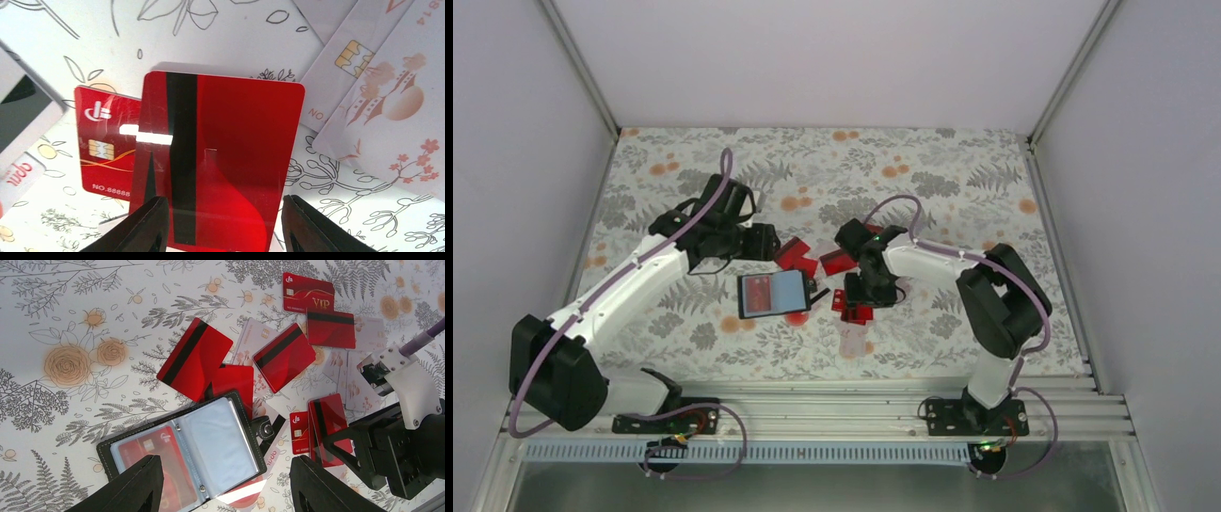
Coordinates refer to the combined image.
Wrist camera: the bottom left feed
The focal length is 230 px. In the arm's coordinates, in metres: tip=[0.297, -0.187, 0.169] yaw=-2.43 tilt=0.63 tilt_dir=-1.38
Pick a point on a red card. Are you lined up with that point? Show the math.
Red card: pixel (167, 453)
Going straight down, the gripper lands at: (179, 432)
Offset right in the picture ≈ -0.013 m
Offset up in the picture ≈ -0.021 m
Picture right, in the arm's axes = (cos(yaw), sin(yaw)) = (cos(-2.43), sin(-2.43)) = (-0.757, -0.653)
Picture up, in the arm's axes = (-sin(yaw), cos(yaw)) = (0.653, -0.757)
Move = offset right * picture right + offset up * picture up = -0.013 * (-0.757, -0.653) + (-0.021) * (0.653, -0.757) = (-0.004, 0.024) m
Target = tip + move = (0.297, -0.187) + (-0.004, 0.024) = (0.293, -0.163) m
Distance to move = sqrt((-0.004)^2 + 0.024^2) = 0.024 m
Lined up (within 0.02 m)? 0.024 >= 0.02, so no
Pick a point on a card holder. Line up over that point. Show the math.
Card holder: pixel (221, 438)
Going straight down, the gripper lands at: (179, 432)
Offset right in the picture ≈ 0.046 m
Offset up in the picture ≈ -0.008 m
Picture right, in the arm's axes = (cos(yaw), sin(yaw)) = (cos(-2.43), sin(-2.43)) = (-0.757, -0.653)
Picture up, in the arm's axes = (-sin(yaw), cos(yaw)) = (0.653, -0.757)
Move = offset right * picture right + offset up * picture up = 0.046 * (-0.757, -0.653) + (-0.008) * (0.653, -0.757) = (-0.040, -0.024) m
Target = tip + move = (0.297, -0.187) + (-0.040, -0.024) = (0.257, -0.211) m
Distance to move = sqrt((-0.040)^2 + (-0.024)^2) = 0.047 m
Lined up already (within 0.02 m)? 0.047 >= 0.02, so no
